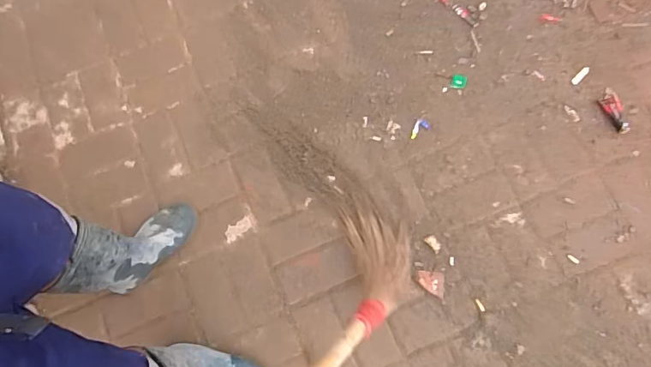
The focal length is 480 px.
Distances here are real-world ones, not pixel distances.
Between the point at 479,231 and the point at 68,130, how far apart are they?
1129 millimetres

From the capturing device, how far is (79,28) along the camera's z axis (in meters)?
1.415

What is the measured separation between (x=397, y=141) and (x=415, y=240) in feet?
0.879

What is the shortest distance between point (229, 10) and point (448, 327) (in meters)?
1.065

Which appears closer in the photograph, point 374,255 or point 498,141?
point 374,255

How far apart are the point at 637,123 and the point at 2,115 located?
175.6 cm

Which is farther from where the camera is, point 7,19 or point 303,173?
point 7,19

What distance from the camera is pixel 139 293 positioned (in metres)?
1.186

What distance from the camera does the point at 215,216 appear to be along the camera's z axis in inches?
48.62

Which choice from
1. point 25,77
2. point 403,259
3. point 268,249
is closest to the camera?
point 403,259

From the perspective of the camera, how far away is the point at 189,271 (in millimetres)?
1202

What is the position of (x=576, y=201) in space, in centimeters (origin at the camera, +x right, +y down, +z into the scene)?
(65.3, 4.6, 123.9)

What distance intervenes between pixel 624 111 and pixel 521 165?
32.1cm

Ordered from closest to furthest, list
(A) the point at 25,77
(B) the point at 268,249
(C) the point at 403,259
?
(C) the point at 403,259 → (B) the point at 268,249 → (A) the point at 25,77

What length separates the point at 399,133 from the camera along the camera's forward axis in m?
1.279

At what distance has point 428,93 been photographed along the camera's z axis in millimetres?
1310

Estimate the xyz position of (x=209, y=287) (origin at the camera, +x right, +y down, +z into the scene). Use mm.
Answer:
(-289, 259, 1182)

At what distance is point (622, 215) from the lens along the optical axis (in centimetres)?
122.4

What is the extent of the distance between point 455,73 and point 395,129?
0.247m

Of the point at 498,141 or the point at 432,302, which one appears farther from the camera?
the point at 498,141

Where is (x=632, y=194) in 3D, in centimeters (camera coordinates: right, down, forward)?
(80.5, 2.8, 124.6)

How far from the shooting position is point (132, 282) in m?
1.113

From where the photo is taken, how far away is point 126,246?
3.375 ft
